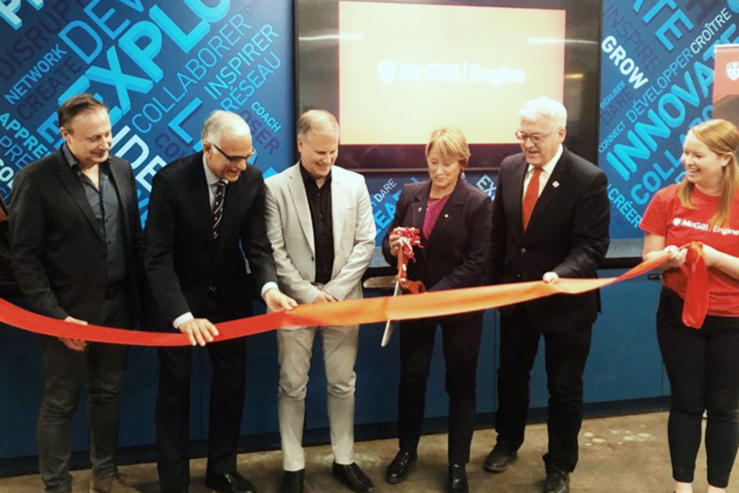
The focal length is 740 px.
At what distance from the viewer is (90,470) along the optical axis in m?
3.49

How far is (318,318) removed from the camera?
9.30 feet

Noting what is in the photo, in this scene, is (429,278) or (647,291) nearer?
(429,278)

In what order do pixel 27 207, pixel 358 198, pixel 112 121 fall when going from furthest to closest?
pixel 112 121
pixel 358 198
pixel 27 207

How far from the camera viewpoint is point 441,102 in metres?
4.19

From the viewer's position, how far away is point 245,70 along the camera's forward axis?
3.85 m

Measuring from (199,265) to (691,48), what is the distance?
3412 millimetres

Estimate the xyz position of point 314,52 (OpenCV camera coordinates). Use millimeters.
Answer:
(-292, -1033, 3916)

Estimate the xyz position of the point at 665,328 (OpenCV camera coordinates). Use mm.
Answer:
(1193, 330, 3051)

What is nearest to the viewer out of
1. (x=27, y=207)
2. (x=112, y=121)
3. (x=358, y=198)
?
(x=27, y=207)

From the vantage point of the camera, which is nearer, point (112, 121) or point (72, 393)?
point (72, 393)

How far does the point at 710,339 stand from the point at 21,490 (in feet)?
9.84

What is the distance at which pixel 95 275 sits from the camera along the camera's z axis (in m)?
2.76

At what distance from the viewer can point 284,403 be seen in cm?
317

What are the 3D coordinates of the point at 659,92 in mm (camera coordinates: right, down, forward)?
(1764, -939, 4583)

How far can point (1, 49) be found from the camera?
347cm

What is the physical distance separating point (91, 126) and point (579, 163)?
1908 mm

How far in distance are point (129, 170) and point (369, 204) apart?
999 millimetres

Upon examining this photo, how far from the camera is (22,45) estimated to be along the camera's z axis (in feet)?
11.5

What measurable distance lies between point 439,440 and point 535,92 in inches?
80.8

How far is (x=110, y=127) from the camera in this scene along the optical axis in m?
3.07

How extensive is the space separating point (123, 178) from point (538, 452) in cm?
239

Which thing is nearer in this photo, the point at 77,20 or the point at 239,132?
the point at 239,132
